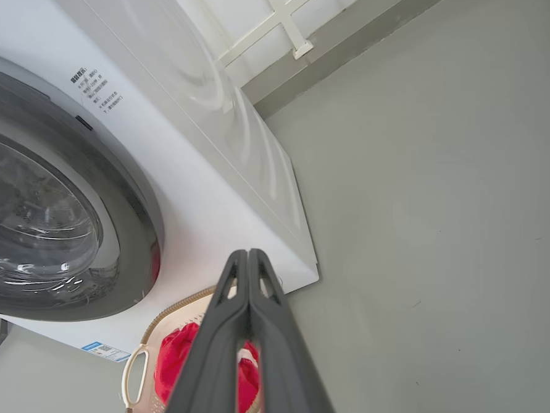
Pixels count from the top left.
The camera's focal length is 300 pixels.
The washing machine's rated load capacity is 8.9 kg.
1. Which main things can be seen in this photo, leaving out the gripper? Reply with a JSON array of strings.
["washing machine", "basket", "red cloth", "white railing"]
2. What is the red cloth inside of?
A basket
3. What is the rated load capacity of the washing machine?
The washing machine's rated load capacity is 8.9 kg.
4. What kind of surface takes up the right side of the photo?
A plain grey floor
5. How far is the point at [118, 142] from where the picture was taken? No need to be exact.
35 centimetres.
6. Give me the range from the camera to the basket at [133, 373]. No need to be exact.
52 centimetres.
